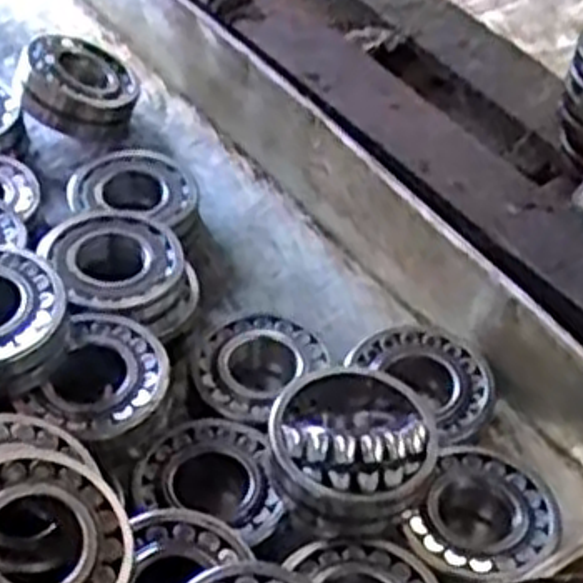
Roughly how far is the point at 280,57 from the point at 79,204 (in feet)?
0.98

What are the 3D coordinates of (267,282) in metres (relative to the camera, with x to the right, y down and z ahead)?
(-0.021, -0.008, 0.908)

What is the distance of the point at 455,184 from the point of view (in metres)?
1.00

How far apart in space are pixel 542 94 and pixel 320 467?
0.55 metres

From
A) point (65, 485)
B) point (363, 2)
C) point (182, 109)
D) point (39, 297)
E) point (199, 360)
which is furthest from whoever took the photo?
point (363, 2)

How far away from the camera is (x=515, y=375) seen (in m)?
0.81

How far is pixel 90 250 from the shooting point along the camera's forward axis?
810 mm

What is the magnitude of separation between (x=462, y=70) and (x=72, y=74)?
0.40m

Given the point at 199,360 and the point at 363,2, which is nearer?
the point at 199,360

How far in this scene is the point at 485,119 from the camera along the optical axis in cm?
108.3

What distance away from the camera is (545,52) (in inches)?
52.05

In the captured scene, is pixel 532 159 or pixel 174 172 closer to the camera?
pixel 174 172

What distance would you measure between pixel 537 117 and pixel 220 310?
0.40 meters

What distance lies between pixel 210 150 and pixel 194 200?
97mm

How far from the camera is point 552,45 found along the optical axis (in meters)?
1.33

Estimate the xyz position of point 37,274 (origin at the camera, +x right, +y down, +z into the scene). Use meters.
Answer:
(-0.175, -0.012, 0.728)

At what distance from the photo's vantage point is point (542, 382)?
785 mm

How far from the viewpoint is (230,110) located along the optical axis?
0.97 meters

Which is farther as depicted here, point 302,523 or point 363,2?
point 363,2

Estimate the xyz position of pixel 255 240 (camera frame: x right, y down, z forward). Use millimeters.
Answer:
(-32, -44, 941)

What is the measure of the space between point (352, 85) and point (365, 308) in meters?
0.29

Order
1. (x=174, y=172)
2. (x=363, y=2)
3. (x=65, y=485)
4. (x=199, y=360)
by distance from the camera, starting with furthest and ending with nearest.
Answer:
1. (x=363, y=2)
2. (x=174, y=172)
3. (x=199, y=360)
4. (x=65, y=485)

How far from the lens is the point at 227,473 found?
0.74 metres
